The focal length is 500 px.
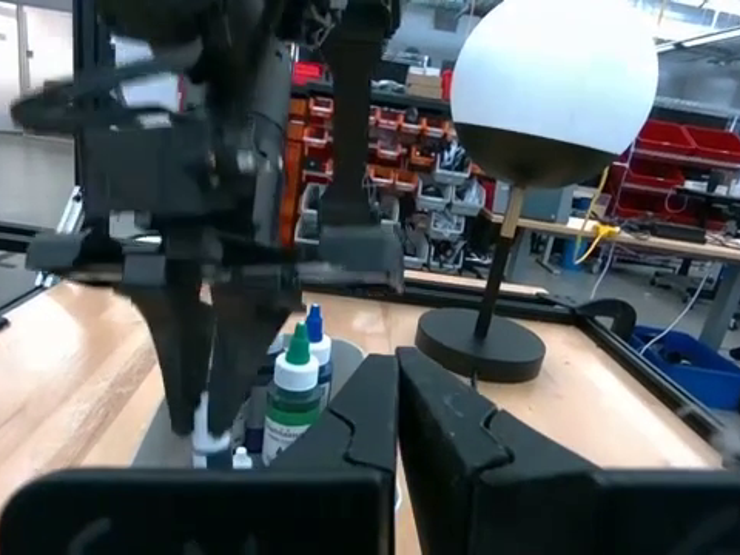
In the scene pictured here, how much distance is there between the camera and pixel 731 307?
2784 mm

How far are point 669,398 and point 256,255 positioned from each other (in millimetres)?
530

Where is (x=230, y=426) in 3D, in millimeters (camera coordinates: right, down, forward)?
(-65, 69, 230)

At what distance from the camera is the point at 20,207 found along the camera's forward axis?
314.0 cm

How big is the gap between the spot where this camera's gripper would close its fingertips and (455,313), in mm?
564

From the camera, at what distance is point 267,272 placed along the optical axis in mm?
222

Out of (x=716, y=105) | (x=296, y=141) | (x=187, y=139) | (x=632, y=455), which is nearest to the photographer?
(x=187, y=139)

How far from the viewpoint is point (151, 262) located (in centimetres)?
22.6

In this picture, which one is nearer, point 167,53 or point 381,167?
point 167,53

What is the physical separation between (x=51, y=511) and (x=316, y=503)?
1.9 centimetres

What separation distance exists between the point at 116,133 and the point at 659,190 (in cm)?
413.6

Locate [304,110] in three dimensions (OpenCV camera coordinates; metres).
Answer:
(-0.325, -0.822, 2.454)

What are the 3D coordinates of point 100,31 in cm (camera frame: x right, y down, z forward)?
(-34.2, -31.2, 61.8)

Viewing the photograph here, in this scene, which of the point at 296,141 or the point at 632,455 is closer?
the point at 632,455

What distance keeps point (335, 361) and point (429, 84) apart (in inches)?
85.07

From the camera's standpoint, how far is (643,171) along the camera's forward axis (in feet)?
12.38

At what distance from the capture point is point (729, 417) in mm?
2404

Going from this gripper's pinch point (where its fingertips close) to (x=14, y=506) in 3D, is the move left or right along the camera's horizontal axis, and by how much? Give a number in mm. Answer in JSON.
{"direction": "left", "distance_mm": 31}

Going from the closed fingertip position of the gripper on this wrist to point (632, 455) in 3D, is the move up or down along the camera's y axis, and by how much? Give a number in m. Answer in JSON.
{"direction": "down", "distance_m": 0.140}

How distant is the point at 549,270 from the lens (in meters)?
3.71

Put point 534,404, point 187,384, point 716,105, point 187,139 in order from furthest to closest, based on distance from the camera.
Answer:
point 716,105 → point 534,404 → point 187,384 → point 187,139

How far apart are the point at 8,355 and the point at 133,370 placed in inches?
4.49

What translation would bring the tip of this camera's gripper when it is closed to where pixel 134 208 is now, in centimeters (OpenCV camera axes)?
(-9.4, -4.5, 7.4)

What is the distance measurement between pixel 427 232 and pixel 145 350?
1908mm

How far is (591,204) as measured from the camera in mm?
2330

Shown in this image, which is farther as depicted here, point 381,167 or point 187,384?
point 381,167

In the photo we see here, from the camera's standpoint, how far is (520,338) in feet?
2.01
